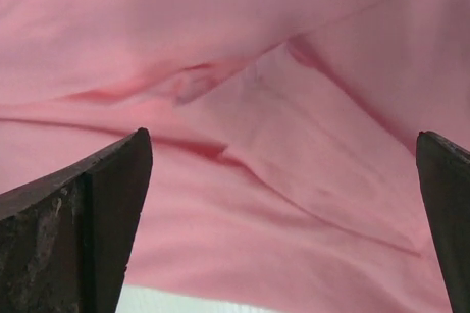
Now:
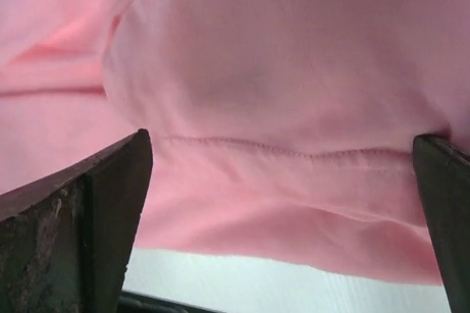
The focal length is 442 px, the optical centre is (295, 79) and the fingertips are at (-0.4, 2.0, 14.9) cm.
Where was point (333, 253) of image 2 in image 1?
[330, 305]
